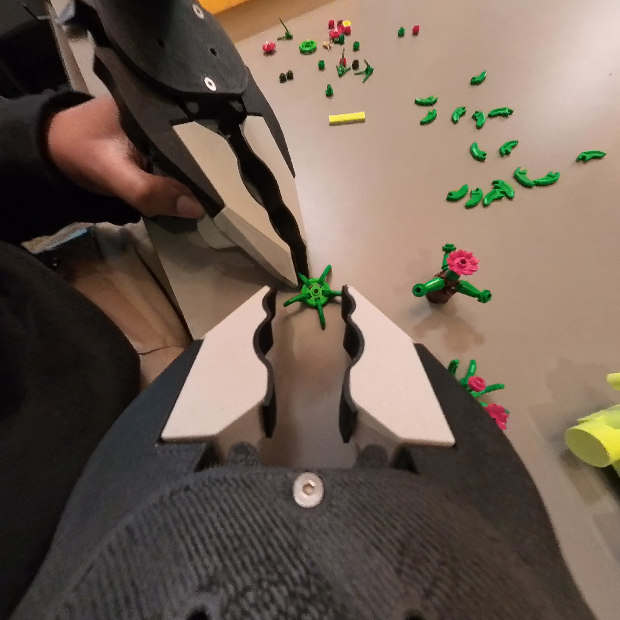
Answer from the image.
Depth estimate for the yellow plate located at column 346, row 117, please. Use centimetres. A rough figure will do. 23cm, roughly.
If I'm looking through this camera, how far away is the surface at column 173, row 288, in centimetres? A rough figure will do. Around 19cm.
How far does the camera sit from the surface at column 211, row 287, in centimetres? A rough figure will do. 19cm.
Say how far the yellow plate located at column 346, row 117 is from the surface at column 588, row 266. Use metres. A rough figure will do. My estimate is 0.21m.
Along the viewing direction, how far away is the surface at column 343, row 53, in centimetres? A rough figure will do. Its depth is about 26cm.
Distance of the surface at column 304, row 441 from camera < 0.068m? No
